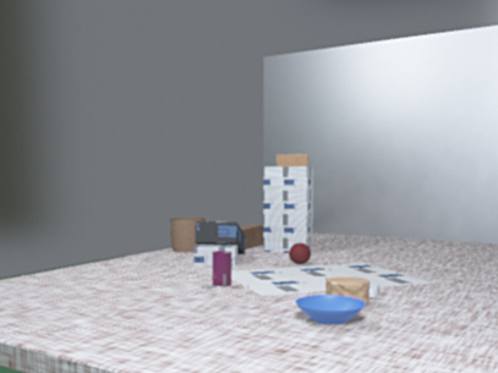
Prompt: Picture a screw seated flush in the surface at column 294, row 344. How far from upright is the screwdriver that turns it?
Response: about 0°

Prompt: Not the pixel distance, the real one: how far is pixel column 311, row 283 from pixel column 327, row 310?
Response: about 21.0 cm

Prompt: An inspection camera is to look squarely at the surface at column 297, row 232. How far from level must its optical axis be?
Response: about 0°

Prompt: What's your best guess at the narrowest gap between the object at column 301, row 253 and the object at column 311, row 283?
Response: about 1.2 cm

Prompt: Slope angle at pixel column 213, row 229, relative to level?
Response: about 73°

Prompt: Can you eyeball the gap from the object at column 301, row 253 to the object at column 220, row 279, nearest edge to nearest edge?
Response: about 22.2 cm

